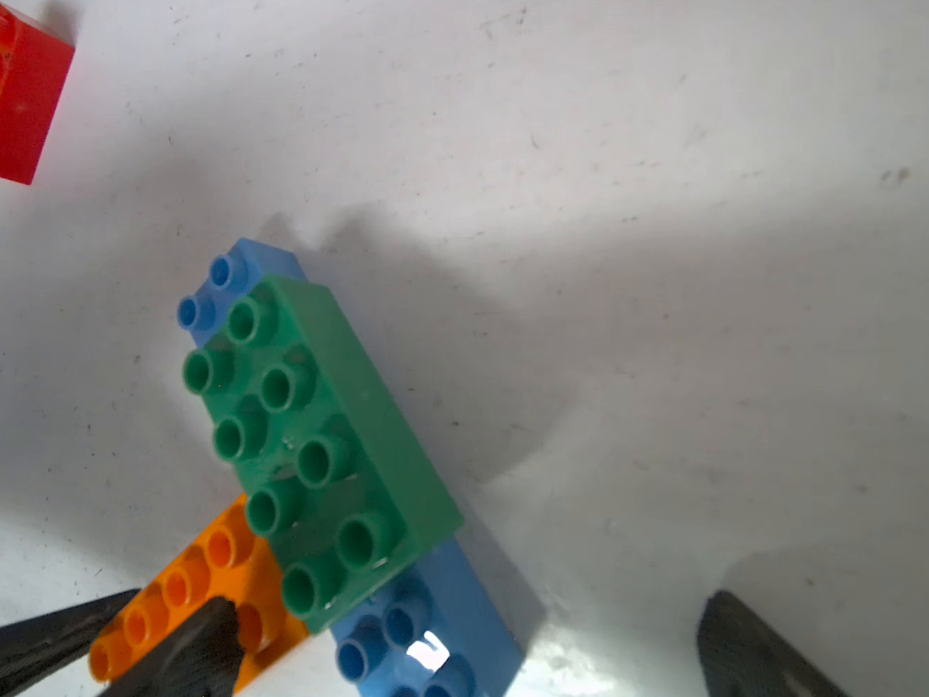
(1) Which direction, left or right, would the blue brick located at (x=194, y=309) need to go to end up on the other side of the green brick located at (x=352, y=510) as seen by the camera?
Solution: right
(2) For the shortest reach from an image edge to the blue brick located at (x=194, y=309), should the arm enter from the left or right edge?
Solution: left
